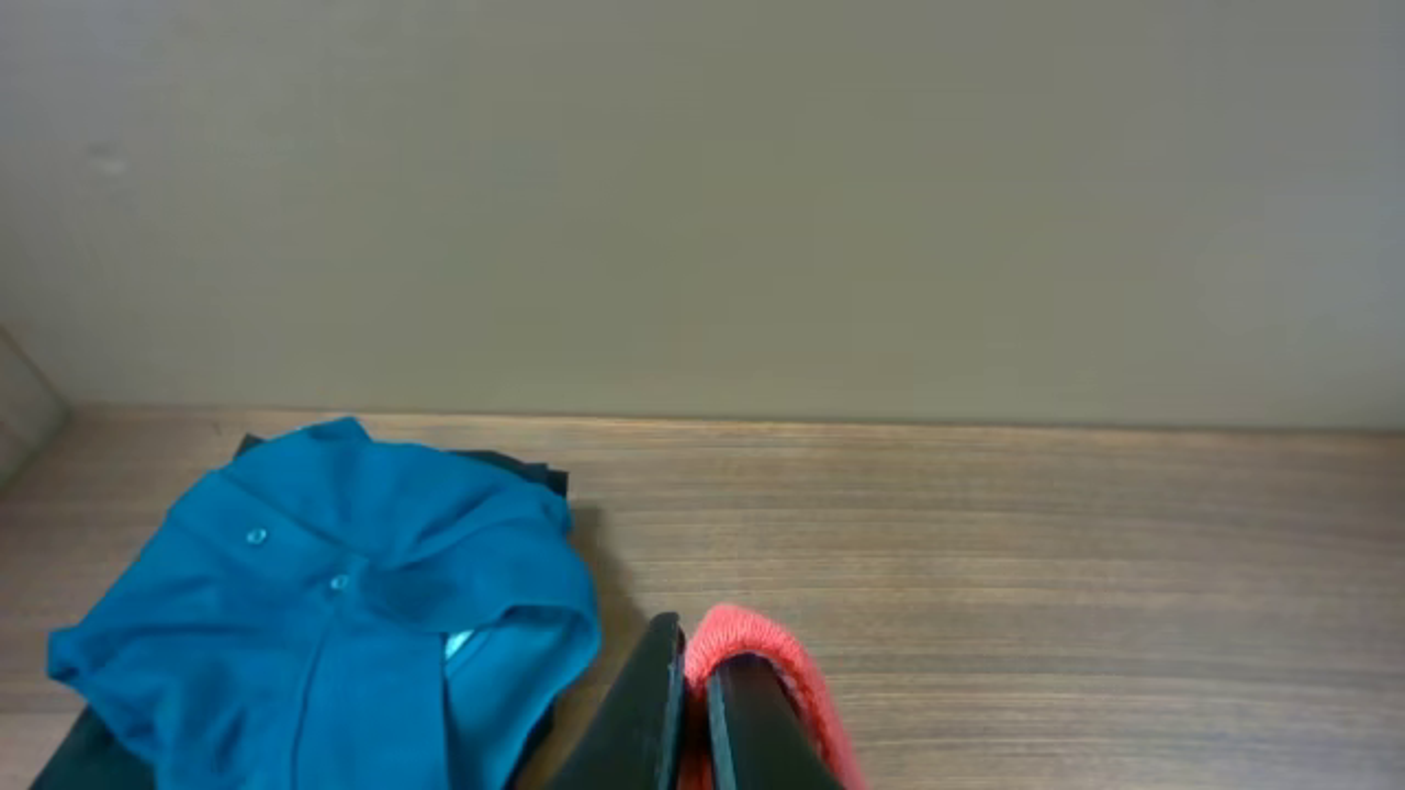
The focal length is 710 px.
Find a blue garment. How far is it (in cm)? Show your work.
Position in the image: (358, 547)
Edge pixels: (97, 604), (593, 604)
Size in pixels = 593 − 97 = 496 px
Real size ≈ 28.4 cm
Depth = focal length × real size ÷ size in pixels = 710 × 28.4 ÷ 496 = 40.7 cm
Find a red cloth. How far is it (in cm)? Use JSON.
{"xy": [734, 633], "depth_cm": 8.5}
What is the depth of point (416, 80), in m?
0.432
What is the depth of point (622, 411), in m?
0.642
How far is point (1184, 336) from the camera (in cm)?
56.7
